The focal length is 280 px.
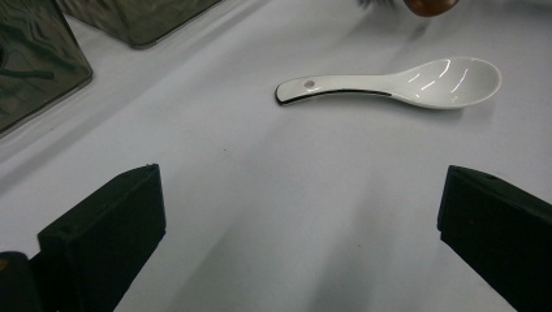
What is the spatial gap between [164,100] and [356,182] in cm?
11.9

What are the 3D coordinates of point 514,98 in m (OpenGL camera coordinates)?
(0.166, 0.040, -0.195)

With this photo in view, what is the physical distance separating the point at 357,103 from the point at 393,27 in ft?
0.34

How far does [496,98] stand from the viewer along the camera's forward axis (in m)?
0.19

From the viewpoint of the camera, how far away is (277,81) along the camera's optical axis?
186 millimetres

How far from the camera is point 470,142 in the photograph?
0.17m

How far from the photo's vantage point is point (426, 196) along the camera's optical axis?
144 mm

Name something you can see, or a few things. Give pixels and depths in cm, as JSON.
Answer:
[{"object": "white spoon", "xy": [404, 81], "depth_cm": 17.8}]

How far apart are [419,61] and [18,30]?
0.24 metres

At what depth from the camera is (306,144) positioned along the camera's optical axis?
15.7 centimetres

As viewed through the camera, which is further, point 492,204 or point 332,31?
point 332,31

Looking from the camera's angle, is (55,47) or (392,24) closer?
(55,47)

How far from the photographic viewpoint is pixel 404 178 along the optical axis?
0.15 metres

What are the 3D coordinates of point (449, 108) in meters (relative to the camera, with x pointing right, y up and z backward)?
(0.102, 0.028, -0.165)

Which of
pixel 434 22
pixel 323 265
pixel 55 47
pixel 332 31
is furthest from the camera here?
pixel 434 22

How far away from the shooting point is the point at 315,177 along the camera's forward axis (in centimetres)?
14.5

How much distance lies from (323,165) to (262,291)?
69 millimetres

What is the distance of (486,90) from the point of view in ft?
0.55
